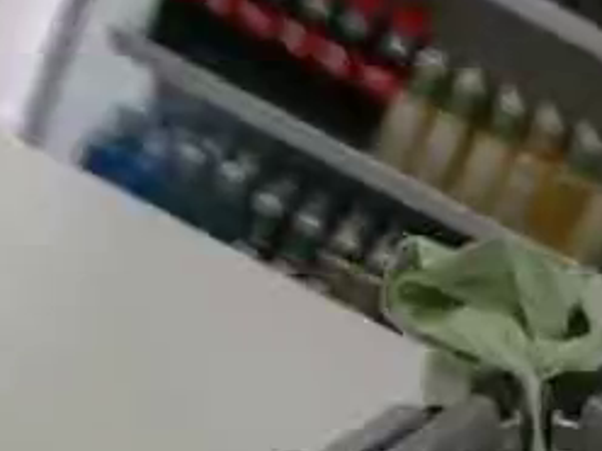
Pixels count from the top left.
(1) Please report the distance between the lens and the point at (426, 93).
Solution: 129 cm.
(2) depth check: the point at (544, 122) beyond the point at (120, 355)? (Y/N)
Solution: Y.
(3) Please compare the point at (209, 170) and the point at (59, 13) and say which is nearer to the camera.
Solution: The point at (209, 170).
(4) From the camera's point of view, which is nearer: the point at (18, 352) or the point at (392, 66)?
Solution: The point at (18, 352).
